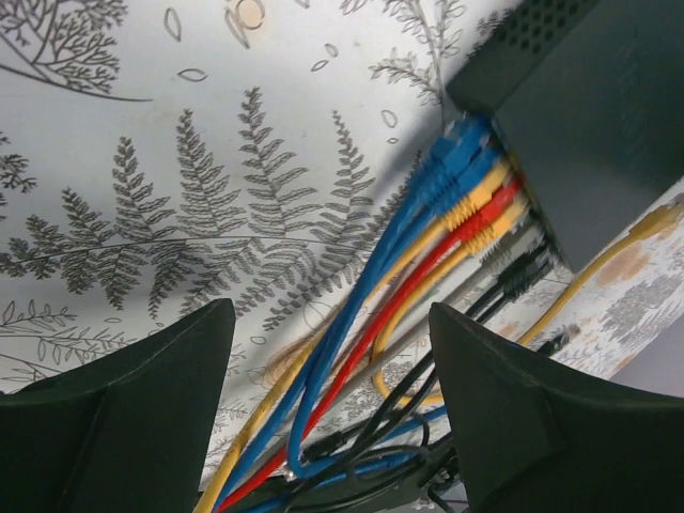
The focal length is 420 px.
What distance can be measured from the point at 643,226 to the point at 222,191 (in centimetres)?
32.4

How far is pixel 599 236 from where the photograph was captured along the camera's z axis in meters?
0.214

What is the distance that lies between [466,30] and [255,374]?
16.9 centimetres

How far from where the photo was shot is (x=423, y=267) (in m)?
0.196

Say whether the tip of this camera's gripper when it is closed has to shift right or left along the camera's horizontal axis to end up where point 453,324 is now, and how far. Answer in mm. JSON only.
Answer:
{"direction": "right", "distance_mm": 36}

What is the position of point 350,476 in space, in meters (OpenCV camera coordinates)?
(0.014, 0.181, 0.351)

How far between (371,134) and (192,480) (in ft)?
0.393

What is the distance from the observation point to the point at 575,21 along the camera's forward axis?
12.7 cm

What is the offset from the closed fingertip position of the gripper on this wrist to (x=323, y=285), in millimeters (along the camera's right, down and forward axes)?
(-3, -7, 36)

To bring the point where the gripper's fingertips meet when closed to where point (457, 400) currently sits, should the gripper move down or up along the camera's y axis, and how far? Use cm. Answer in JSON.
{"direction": "down", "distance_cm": 2.1}

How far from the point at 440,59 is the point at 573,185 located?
0.085 m

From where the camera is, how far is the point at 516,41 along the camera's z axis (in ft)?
0.452

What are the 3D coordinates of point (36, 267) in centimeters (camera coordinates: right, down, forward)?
(-8.7, 0.2, 12.1)

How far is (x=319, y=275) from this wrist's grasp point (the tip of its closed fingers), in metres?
0.033

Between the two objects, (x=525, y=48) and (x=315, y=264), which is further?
(x=315, y=264)

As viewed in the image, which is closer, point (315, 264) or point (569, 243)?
point (315, 264)

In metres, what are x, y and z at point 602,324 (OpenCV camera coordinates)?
(0.281, 0.067, 0.433)

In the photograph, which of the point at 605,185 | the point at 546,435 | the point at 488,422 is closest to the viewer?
the point at 546,435

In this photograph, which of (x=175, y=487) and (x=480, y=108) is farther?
(x=480, y=108)

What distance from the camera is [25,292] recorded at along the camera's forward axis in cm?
12.4

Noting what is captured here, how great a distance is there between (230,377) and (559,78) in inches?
7.01

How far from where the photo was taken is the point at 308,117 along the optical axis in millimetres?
131

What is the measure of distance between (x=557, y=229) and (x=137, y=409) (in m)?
0.187

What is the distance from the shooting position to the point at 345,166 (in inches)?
5.91

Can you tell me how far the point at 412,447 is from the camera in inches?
14.84

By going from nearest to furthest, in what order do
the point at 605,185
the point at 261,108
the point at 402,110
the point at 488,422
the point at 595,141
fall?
the point at 488,422 < the point at 261,108 < the point at 402,110 < the point at 595,141 < the point at 605,185

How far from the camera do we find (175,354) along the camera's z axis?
97 mm
